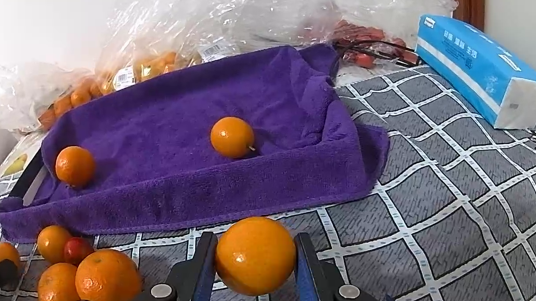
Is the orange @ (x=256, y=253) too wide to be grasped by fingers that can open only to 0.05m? nope
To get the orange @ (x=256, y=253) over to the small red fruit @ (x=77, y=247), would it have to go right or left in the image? left
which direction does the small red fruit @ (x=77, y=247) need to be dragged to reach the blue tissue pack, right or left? right
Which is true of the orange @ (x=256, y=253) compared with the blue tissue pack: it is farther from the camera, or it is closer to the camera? closer
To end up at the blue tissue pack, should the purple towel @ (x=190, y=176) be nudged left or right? right
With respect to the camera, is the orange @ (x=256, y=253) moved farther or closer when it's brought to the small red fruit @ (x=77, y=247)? farther
